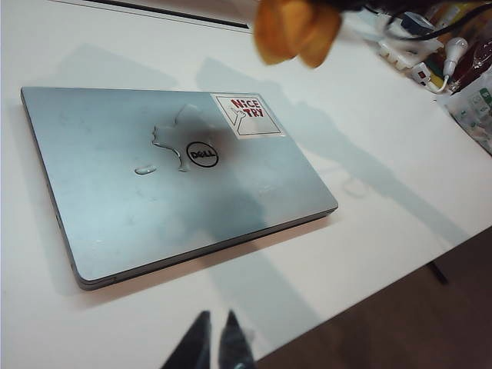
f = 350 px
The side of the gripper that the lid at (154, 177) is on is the left.
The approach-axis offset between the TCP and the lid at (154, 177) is 0.256 m.
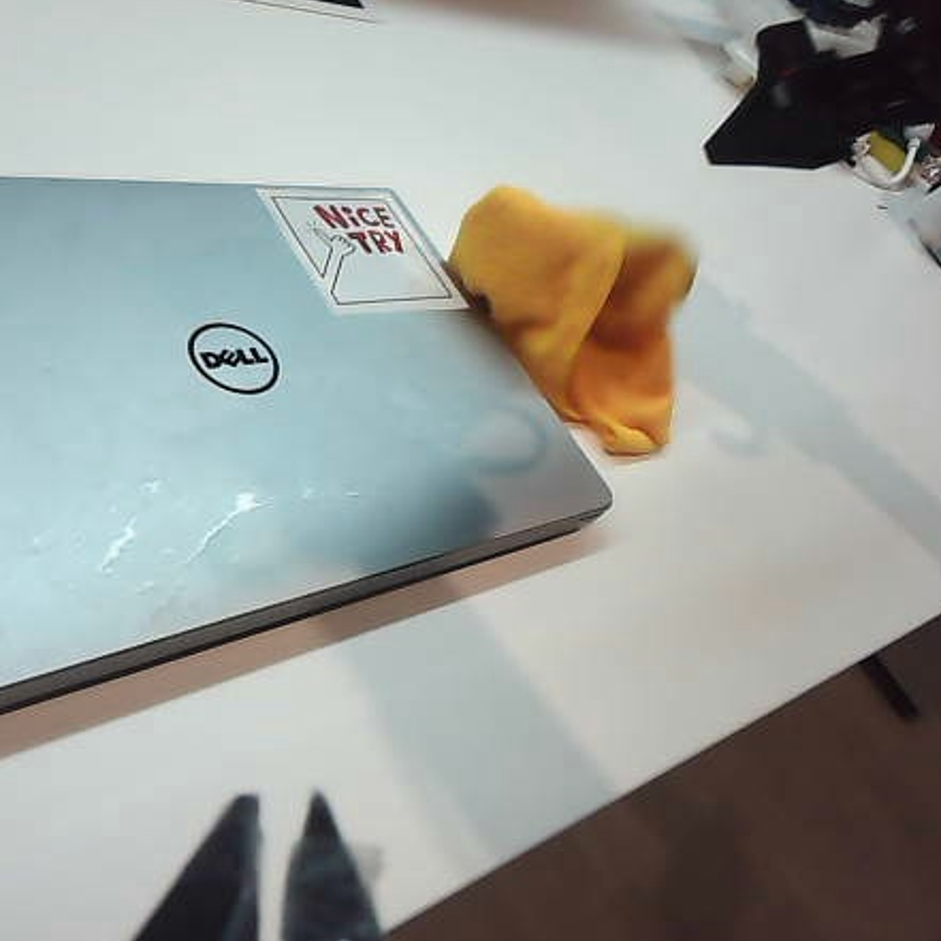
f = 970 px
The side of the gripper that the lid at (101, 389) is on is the left.
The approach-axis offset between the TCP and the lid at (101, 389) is 0.270 m.
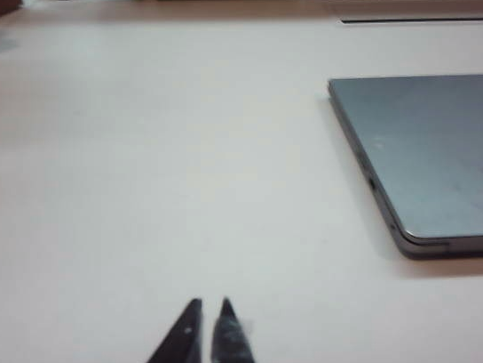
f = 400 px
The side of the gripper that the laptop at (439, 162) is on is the right.
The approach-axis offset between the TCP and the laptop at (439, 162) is 0.209 m.
